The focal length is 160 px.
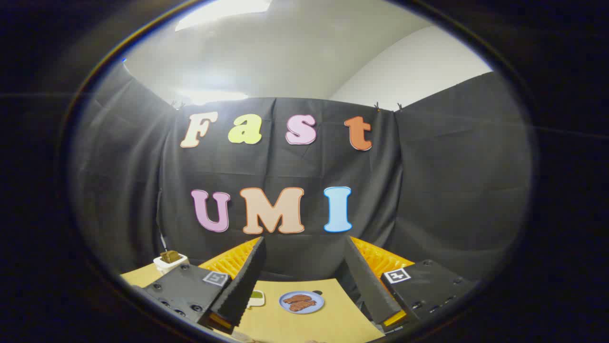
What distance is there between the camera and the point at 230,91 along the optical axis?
1.005m

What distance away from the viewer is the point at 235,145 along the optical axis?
885 millimetres

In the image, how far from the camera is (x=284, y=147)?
895mm

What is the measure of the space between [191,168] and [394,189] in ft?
4.470

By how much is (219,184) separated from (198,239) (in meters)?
0.485

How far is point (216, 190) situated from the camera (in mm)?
843

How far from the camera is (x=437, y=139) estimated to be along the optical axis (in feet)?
1.990

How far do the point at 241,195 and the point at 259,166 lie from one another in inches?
8.66

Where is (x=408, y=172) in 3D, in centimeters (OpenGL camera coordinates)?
(62.3, 3.5, -83.0)

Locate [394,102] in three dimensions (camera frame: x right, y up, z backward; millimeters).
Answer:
(660, 657, -928)

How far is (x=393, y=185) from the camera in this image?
2.914 feet

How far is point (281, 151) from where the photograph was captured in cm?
89.2

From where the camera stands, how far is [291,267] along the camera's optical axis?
787 mm

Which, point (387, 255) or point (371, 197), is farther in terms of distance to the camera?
point (371, 197)

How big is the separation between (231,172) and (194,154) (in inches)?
14.46

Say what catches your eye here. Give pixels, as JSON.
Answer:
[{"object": "table", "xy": [333, 324]}, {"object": "small white dish", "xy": [167, 261]}, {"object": "blue plate", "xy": [301, 302]}, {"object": "black cloth wall", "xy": [452, 190]}]

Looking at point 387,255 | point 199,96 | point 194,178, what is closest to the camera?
point 387,255

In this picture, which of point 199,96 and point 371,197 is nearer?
point 371,197
